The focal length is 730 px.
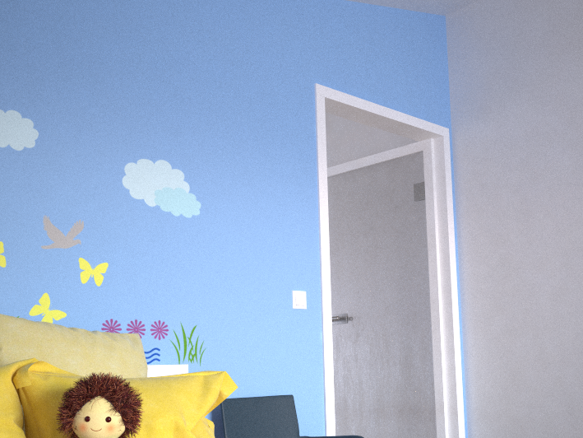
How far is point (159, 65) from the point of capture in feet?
9.80

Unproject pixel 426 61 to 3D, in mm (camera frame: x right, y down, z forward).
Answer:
(765, -888, 4175)

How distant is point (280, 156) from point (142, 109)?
687 mm

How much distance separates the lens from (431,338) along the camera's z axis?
4003mm

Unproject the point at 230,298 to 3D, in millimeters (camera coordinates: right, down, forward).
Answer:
(-250, 327, 3003)

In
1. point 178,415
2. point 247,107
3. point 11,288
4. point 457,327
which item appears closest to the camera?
point 178,415

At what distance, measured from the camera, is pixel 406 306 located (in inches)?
164

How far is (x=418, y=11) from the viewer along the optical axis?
419 cm

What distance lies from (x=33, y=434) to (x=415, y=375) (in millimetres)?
2606

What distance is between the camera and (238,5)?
3318 millimetres

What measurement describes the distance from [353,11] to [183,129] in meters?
1.31

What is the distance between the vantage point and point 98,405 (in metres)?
1.70

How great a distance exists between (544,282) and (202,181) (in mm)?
1824

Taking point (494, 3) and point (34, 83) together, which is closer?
point (34, 83)

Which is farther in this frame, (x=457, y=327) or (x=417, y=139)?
(x=417, y=139)

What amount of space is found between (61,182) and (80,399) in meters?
1.10

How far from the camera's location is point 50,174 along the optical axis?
103 inches

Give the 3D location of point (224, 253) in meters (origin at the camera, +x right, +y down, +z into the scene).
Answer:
(-0.28, 0.14, 3.02)

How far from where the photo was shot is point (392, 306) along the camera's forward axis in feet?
13.9

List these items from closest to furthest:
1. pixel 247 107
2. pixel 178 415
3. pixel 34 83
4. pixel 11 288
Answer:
pixel 178 415, pixel 11 288, pixel 34 83, pixel 247 107

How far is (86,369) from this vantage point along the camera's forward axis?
216 centimetres

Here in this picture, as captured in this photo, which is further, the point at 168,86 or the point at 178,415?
the point at 168,86

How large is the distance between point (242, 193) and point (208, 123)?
318mm
